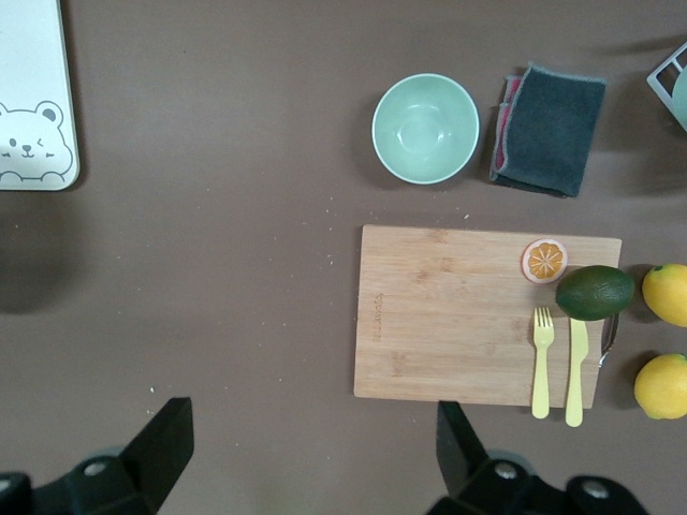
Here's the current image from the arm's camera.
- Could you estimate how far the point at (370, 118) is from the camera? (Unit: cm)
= 51
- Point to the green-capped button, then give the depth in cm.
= Not in view
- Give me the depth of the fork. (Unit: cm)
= 55
